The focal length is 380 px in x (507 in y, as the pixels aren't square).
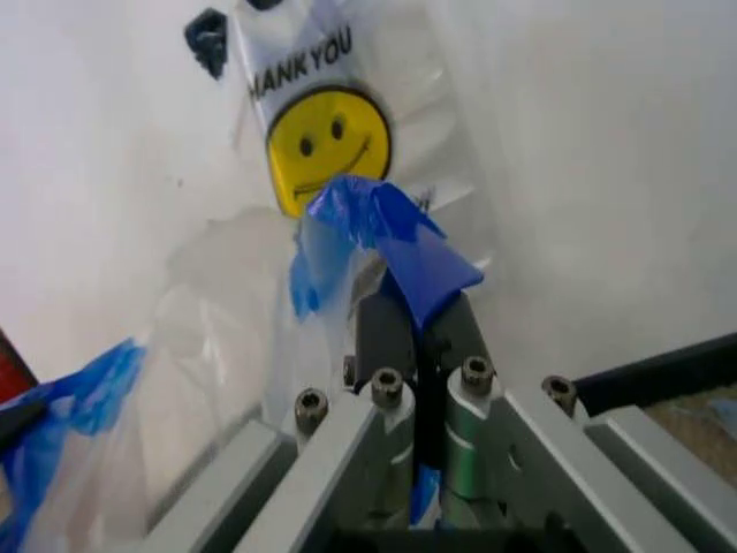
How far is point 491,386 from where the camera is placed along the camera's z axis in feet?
0.297

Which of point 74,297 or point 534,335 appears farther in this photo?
point 74,297

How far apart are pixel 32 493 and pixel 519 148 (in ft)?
1.492

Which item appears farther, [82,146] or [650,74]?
[82,146]

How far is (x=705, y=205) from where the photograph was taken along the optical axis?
0.376 meters

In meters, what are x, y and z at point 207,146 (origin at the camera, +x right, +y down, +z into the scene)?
(-0.207, -0.132, 0.491)

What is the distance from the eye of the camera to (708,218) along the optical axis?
37.9 cm

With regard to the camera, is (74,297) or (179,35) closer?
(179,35)

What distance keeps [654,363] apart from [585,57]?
28.1 centimetres

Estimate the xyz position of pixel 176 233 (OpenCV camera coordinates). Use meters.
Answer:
(-0.278, -0.052, 0.551)

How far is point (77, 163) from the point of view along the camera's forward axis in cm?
55.0

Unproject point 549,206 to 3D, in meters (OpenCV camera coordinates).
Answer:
(0.207, -0.061, 0.412)

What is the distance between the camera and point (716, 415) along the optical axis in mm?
408

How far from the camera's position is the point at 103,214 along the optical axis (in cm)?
57.4

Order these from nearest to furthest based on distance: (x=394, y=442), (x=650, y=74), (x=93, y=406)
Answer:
(x=394, y=442) < (x=93, y=406) < (x=650, y=74)

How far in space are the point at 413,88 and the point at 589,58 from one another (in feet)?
0.559

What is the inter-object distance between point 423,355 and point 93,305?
0.735 metres

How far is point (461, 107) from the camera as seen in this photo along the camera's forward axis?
1.224 feet

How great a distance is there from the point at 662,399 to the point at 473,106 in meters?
0.349

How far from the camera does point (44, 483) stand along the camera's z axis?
0.224m

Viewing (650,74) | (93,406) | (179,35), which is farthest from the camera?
(179,35)

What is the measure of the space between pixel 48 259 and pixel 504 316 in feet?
2.433

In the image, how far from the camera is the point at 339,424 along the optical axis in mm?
75
